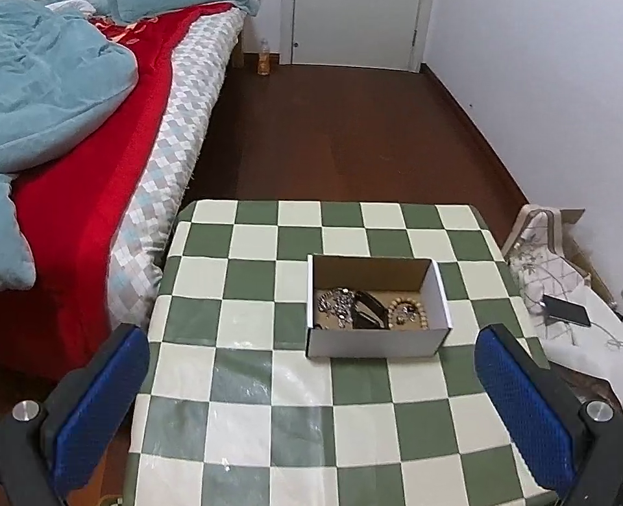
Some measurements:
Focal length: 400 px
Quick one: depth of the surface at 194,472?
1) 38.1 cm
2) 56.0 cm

1

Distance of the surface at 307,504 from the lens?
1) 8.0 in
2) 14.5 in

2

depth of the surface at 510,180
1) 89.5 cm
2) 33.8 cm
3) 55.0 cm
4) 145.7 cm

4

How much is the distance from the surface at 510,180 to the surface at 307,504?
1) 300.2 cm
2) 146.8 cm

2

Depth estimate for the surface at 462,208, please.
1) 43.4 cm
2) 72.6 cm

2

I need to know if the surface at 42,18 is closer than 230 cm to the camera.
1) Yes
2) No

1

